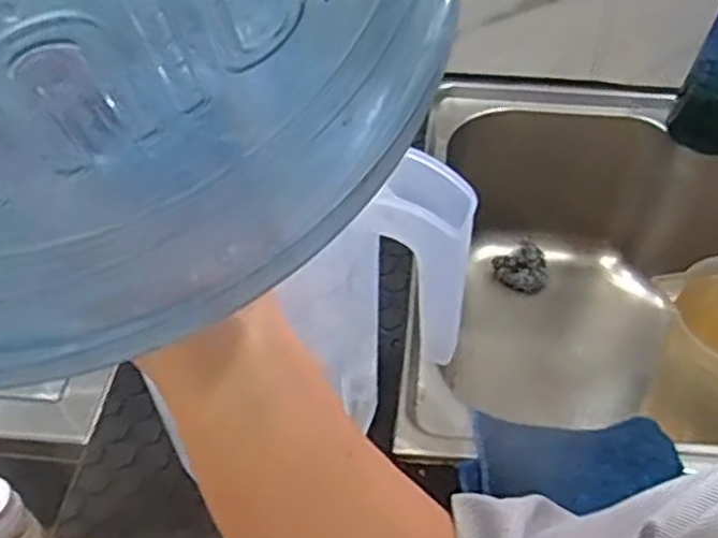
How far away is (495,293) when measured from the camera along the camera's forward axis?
0.99m

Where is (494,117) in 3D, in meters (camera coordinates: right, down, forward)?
(0.155, -0.174, 0.917)

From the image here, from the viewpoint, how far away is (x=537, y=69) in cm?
92.3

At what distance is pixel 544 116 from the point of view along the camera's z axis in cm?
90.7

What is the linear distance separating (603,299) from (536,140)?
22.4 cm

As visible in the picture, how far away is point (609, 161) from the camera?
3.081 ft

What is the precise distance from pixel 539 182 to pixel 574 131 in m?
0.08

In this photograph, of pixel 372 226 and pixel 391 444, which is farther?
pixel 391 444

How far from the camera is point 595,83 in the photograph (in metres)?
0.92

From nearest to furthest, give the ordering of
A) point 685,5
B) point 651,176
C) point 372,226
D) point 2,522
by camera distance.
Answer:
point 372,226 < point 2,522 < point 685,5 < point 651,176

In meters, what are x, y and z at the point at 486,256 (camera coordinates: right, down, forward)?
(0.160, -0.016, 1.006)

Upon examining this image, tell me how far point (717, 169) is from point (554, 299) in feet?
0.81

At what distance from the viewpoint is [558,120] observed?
908 mm

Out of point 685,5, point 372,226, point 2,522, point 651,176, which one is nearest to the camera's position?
point 372,226

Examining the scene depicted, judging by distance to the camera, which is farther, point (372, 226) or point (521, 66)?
point (521, 66)

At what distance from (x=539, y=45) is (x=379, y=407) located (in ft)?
1.66

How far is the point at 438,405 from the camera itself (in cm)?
63.7

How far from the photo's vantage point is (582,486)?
0.57 m

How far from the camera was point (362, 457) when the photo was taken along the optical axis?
0.34 metres

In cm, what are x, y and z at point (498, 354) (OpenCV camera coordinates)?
(16.3, 10.0, 93.8)

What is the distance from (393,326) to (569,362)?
0.43 metres

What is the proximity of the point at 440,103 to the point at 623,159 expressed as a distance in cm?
22.8

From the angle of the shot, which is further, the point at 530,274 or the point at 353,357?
the point at 530,274
